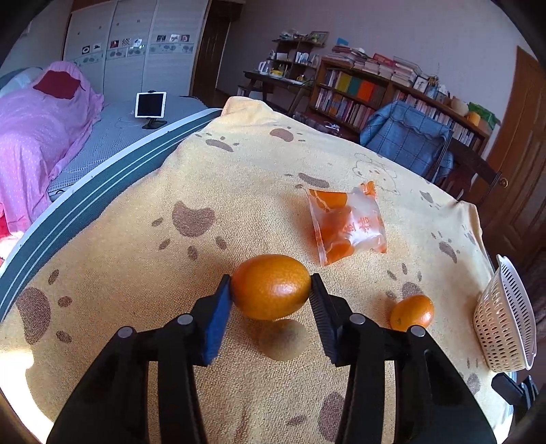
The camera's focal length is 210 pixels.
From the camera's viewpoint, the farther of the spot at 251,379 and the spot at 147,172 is the spot at 147,172.
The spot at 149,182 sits 0.183 m from the camera.
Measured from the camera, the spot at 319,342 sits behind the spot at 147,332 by 0.060 m.
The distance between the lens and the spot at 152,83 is 2.380 m.
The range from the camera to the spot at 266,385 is 0.102 m.
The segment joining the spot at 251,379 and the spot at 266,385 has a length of 0.010 m.
